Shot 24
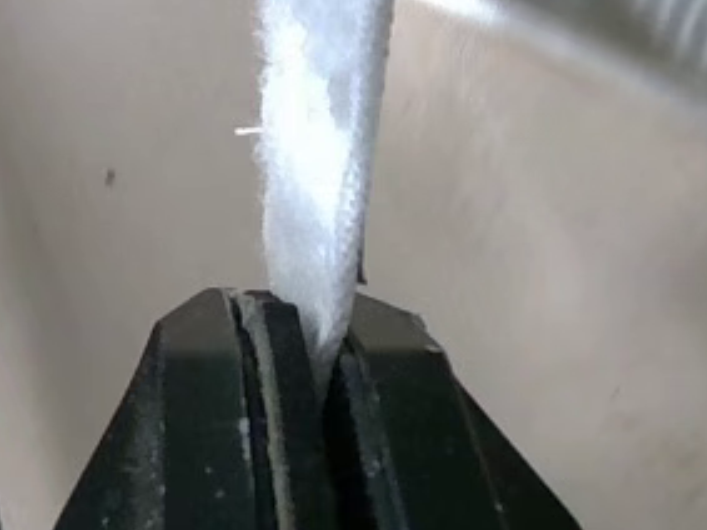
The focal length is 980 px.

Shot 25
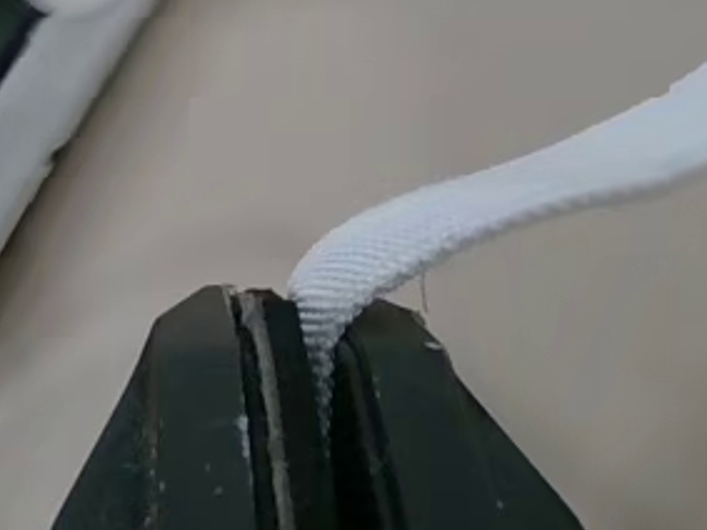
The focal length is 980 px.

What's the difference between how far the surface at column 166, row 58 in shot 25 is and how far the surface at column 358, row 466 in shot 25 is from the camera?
The distance from the camera to the surface at column 166, row 58 in shot 25 exceeds that to the surface at column 358, row 466 in shot 25 by 166 mm.
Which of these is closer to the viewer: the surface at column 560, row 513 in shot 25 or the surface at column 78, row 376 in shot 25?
Of the surface at column 560, row 513 in shot 25 and the surface at column 78, row 376 in shot 25, the camera is closer to the surface at column 560, row 513 in shot 25.
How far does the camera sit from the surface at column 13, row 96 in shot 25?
The distance from the camera to the surface at column 13, row 96 in shot 25 is 221 mm.
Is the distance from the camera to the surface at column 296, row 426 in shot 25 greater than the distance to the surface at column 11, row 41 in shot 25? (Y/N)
N
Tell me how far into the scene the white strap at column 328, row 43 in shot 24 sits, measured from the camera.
Looking through the camera, the white strap at column 328, row 43 in shot 24 is about 79 mm away.
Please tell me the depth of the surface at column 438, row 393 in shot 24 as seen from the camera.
The surface at column 438, row 393 in shot 24 lies at roughly 71 mm from the camera.
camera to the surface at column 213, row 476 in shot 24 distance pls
Measured from the camera, the surface at column 213, row 476 in shot 24 is 63 mm away.
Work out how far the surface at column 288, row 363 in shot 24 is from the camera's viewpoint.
The z-distance from the camera to the surface at column 288, row 363 in shot 24 is 73 mm.
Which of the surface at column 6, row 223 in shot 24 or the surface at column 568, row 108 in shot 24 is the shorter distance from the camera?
Between the surface at column 6, row 223 in shot 24 and the surface at column 568, row 108 in shot 24, the one that comes first in depth is the surface at column 568, row 108 in shot 24.
